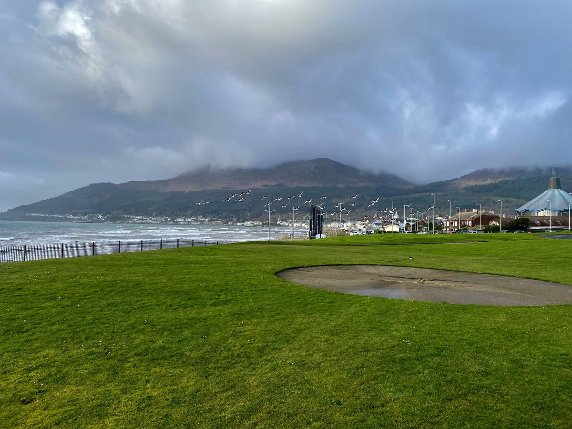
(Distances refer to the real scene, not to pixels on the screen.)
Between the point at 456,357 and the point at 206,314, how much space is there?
5980 mm

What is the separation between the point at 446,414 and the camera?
5.09m

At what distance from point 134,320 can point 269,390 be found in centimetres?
487

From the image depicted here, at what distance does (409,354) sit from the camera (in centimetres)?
707

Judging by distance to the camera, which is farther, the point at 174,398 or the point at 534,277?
the point at 534,277

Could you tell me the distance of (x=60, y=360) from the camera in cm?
670

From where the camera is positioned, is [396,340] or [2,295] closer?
[396,340]

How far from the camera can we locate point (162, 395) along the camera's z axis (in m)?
5.46

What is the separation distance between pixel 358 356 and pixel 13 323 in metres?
8.04

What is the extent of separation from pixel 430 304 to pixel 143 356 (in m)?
8.36

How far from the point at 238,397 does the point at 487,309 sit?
8530 millimetres

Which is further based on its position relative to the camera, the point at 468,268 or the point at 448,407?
the point at 468,268

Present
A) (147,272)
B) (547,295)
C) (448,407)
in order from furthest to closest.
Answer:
(147,272), (547,295), (448,407)

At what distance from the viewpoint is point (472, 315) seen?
10047 millimetres

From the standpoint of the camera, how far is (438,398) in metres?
5.49

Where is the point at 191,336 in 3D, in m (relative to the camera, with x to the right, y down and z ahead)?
(-2.05, 2.64, 7.97)

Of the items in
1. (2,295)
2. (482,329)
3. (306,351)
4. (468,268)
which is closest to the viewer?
(306,351)

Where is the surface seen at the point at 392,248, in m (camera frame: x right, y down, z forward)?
(11.66, 3.73, 40.31)

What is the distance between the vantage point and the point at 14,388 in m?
5.71

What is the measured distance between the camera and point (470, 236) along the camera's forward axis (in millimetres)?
60719

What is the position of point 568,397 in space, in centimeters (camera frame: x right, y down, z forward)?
(425, 274, 553)

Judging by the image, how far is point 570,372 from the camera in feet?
20.9

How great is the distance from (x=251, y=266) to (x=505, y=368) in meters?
14.0
